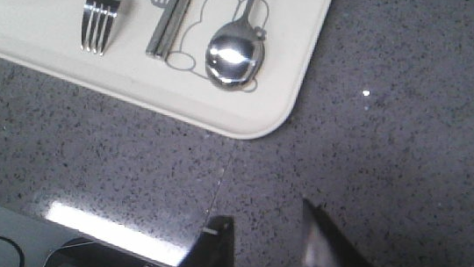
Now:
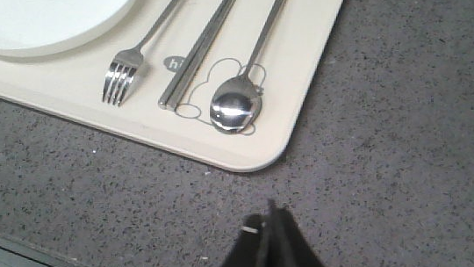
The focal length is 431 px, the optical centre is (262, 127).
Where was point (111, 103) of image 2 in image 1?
[91, 51]
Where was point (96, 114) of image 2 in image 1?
[77, 65]
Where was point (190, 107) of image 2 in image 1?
[182, 56]
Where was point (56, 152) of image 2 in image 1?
[40, 110]
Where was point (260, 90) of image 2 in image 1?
[262, 33]
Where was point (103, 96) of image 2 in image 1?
[82, 42]
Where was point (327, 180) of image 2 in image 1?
[335, 145]
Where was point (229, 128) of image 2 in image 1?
[228, 82]
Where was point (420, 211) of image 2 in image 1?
[432, 180]
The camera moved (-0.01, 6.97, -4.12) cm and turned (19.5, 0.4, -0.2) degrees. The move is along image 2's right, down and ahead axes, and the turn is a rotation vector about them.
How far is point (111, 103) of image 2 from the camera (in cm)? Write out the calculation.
In image 1: (91, 51)
Lens distortion: small
Without the rotation = (91, 51) rotated by (-19.5, -0.4, 0.2) degrees = (88, 199)
Parallax in y = 199 − 103 = 96 px
Pixels from centre = 199 − 127 = 72 px
Depth = (focal length × move down − pixels from centre × move ahead) / parallax = (431 × 6.97 − 72 × (-4.12)) / 96 = (3004.07 − (-296.64)) / 96 = 3300.71 / 96 = 34.4 cm
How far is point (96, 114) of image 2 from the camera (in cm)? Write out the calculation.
In image 1: (77, 65)
Lens distortion: small
Without the rotation = (77, 65) rotated by (-19.5, -0.4, 0.2) degrees = (72, 213)
Parallax in y = 213 − 114 = 99 px
Pixels from centre = 213 − 127 = 86 px
Depth = (focal length × move down − pixels from centre × move ahead) / parallax = (431 × 6.97 − 86 × (-4.12)) / 99 = (3004.07 − (-354.32)) / 99 = 3358.39 / 99 = 33.9 cm
